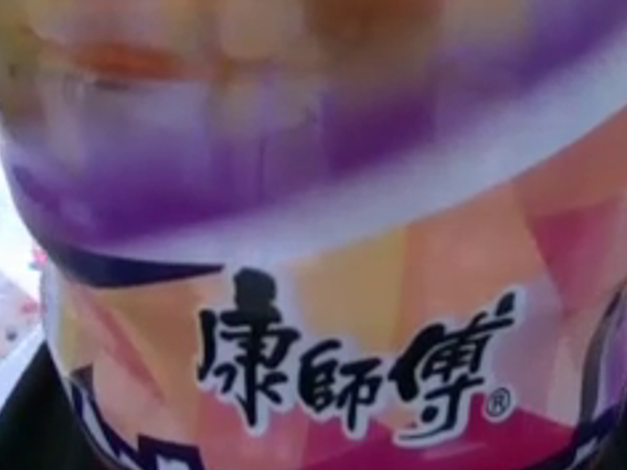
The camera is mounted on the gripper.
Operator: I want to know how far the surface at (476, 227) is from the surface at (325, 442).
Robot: 0.9 inches
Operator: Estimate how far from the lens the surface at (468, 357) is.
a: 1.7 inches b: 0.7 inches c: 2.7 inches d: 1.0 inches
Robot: c
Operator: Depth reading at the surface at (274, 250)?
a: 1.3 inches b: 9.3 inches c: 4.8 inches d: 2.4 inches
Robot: d
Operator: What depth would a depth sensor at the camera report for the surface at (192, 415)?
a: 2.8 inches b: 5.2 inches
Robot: a
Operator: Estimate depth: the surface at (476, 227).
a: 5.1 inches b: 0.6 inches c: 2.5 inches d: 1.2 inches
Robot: c
